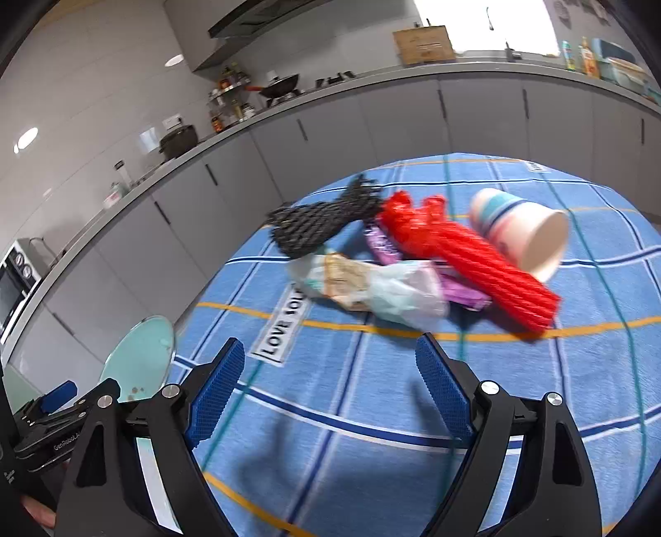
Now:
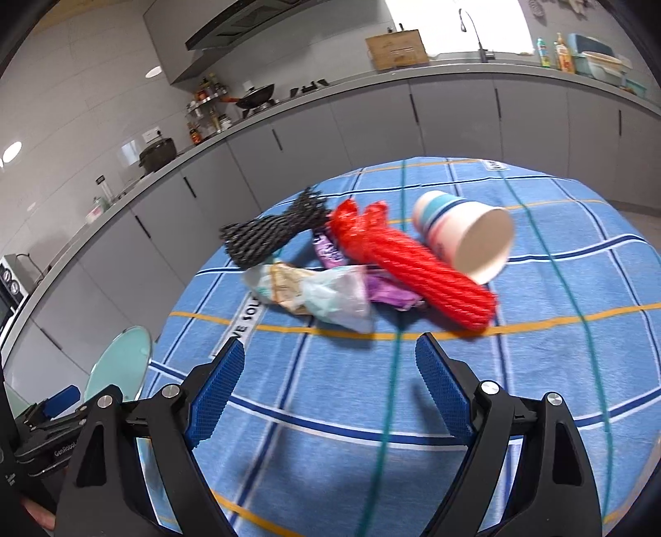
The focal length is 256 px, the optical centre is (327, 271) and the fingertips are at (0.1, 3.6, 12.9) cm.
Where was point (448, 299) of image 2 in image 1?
[518, 300]
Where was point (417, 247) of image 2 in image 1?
[488, 245]
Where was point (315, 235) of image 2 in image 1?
[367, 226]
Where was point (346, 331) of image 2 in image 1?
[408, 330]
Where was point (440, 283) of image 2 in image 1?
[511, 283]
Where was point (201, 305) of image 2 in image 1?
[235, 296]
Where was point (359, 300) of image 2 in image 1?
[437, 298]
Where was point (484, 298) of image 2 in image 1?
[550, 300]
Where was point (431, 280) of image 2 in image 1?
[502, 279]
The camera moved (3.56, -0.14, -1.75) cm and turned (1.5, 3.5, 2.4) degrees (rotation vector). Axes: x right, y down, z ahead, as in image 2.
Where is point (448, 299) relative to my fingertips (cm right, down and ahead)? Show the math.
Same point in image 1: (518, 300)
Lens distortion: too large to triangulate
Depth ≈ 15.4 cm
Right of the camera ≈ 8.0 cm
Down from the camera ≈ 1.8 cm
Offset = (right, down, depth) - fingertips = (8.0, 1.8, 15.4) - (0.1, 3.6, 12.9) = (7.9, -1.8, 2.5) cm
Between the fingers? no
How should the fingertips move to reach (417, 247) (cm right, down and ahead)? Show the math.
Same point in image 1: (488, 245)
Lens distortion: too large to triangulate
Depth ≈ 17.8 cm
Right of the camera ≈ 6.6 cm
Down from the camera ≈ -1.7 cm
Offset = (right, down, depth) - fingertips = (6.6, -1.7, 17.8) - (0.1, 3.6, 12.9) = (6.5, -5.3, 4.9) cm
Between the fingers? no
